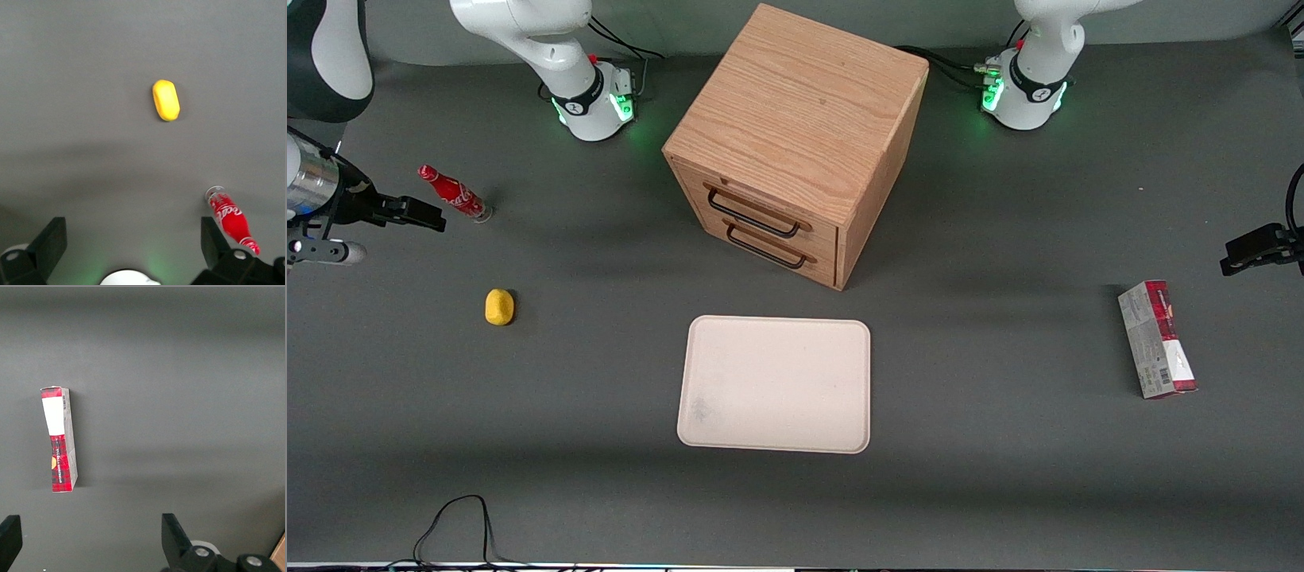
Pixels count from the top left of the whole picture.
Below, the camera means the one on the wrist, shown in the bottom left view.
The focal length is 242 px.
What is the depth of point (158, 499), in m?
0.564
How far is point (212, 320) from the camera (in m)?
0.482
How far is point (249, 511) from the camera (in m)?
0.569
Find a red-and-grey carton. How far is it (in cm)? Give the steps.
Location: (59, 438)
Opposite edges: (54, 387), (65, 492)
Span in pixels = √((65 - 54)² + (492 - 387)²) = 106 px
True span ≈ 21.3 cm
Depth = focal length · true span / span in pixels = 242 · 21.3 / 106 = 48.6 cm
